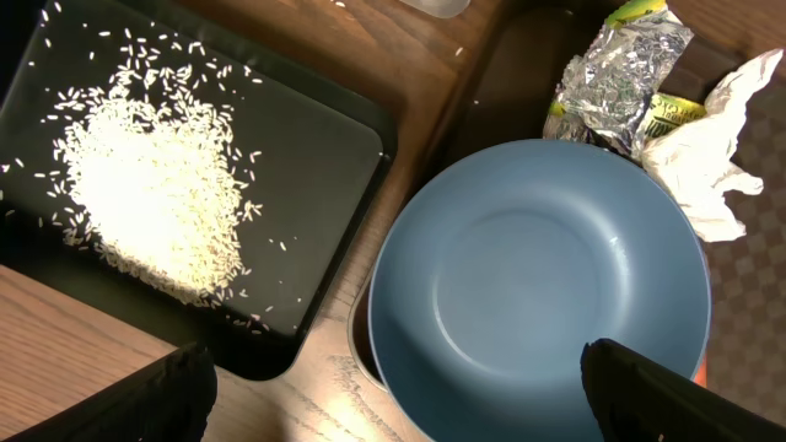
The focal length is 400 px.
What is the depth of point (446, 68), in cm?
27.1
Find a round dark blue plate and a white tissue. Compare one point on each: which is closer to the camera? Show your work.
Round dark blue plate: pixel (542, 258), depth ≈ 27.7 cm
White tissue: pixel (685, 163), depth ≈ 24.4 cm
Comparison: 24.4 < 27.7
Closer: white tissue
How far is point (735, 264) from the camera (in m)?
0.280
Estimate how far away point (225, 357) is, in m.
0.256
